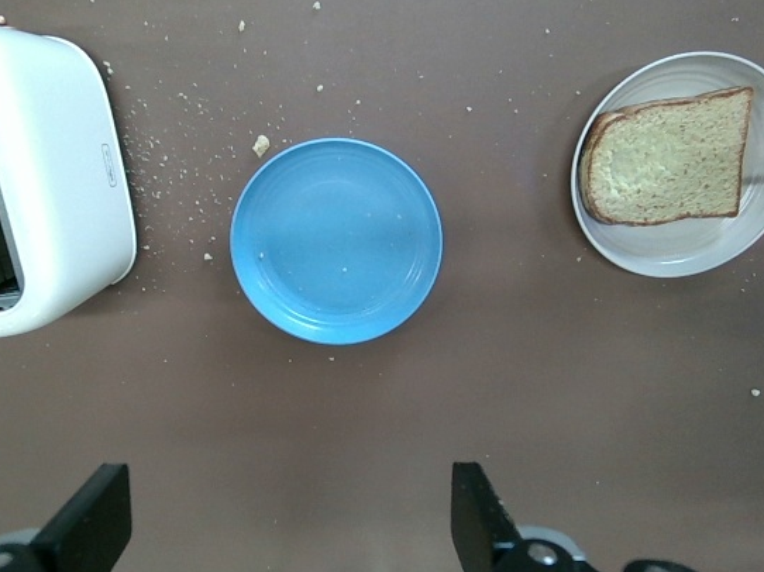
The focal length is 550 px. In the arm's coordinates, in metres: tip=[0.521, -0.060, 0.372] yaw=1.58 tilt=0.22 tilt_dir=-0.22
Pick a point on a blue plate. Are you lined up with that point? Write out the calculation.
Blue plate: pixel (337, 227)
Where the gripper would land: (336, 216)
Offset right in the picture ≈ 0.001 m
Offset up in the picture ≈ -0.010 m
Picture right, in the arm's axes = (cos(yaw), sin(yaw)) = (cos(1.58), sin(1.58)) = (-0.009, 1.000)
Picture up, in the arm's axes = (-sin(yaw), cos(yaw)) = (-1.000, -0.009)
Move = offset right × picture right + offset up × picture up = 0.001 × (-0.009, 1.000) + (-0.010) × (-1.000, -0.009) = (0.010, 0.001) m
Goal = tip + move = (0.521, -0.060) + (0.010, 0.001) = (0.531, -0.059) m
Distance to move = √(0.010² + 0.001²) = 0.010 m
Lined up (within 0.02 m)? 0.010 < 0.02, so yes
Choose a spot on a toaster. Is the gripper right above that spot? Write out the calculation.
Toaster: pixel (2, 106)
Where the gripper would land: (336, 216)
Offset right in the picture ≈ -0.213 m
Offset up in the picture ≈ 0.108 m
Picture right, in the arm's axes = (cos(yaw), sin(yaw)) = (cos(1.58), sin(1.58)) = (-0.009, 1.000)
Picture up, in the arm's axes = (-sin(yaw), cos(yaw)) = (-1.000, -0.009)
Move = offset right × picture right + offset up × picture up = -0.213 × (-0.009, 1.000) + 0.108 × (-1.000, -0.009) = (-0.106, -0.214) m
Goal = tip + move = (0.521, -0.060) + (-0.106, -0.214) = (0.415, -0.274) m
Distance to move = √((-0.106)² + (-0.214)²) = 0.239 m
Lined up (within 0.02 m)? 0.239 ≥ 0.02, so no
